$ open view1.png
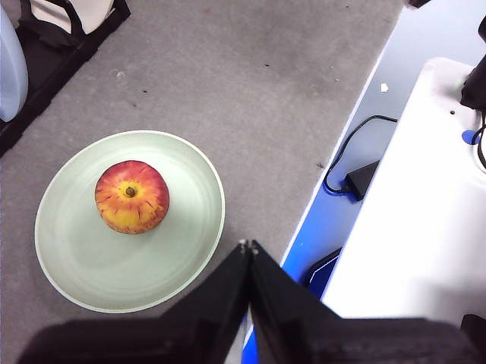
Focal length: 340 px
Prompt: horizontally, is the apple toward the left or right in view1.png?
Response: left

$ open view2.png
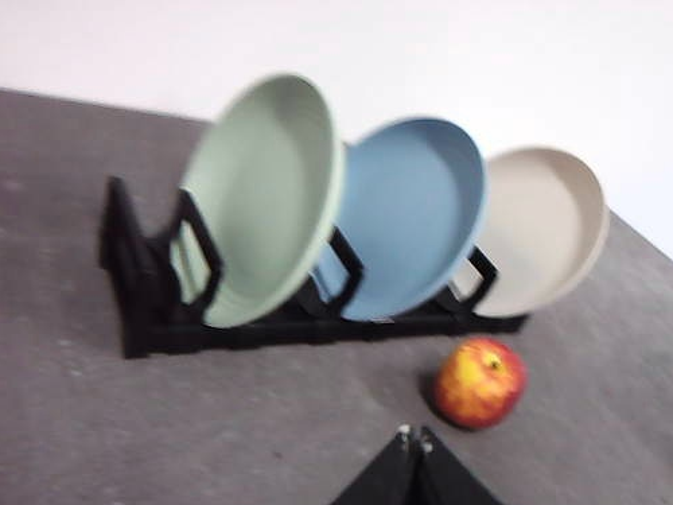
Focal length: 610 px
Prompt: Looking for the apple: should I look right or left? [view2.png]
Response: right

